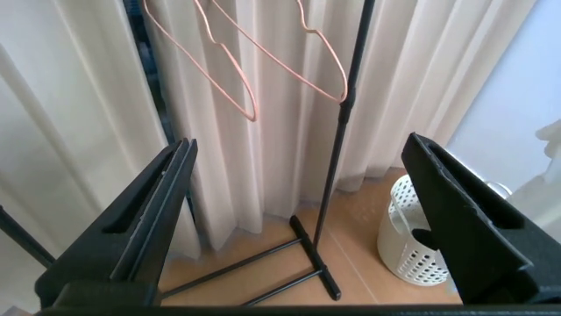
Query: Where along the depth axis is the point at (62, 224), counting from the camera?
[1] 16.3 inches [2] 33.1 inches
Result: 2
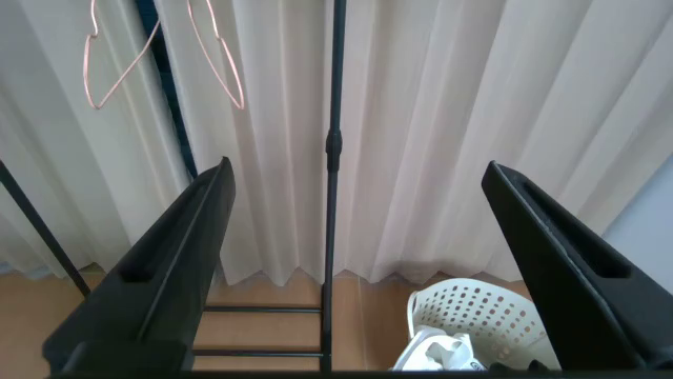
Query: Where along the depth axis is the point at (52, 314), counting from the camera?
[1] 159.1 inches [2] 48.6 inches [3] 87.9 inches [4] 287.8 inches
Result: 2
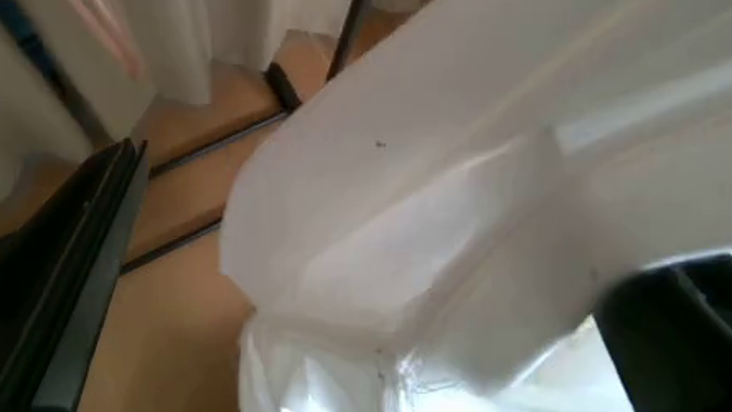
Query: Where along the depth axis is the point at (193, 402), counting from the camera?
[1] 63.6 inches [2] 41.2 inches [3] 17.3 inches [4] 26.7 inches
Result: 2
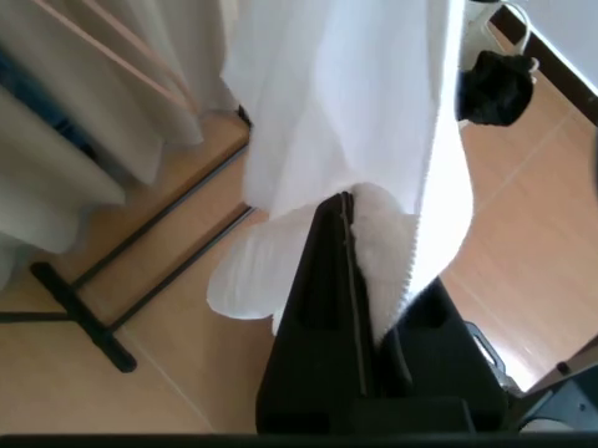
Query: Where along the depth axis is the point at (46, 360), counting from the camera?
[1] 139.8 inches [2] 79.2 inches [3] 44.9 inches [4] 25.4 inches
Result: 3
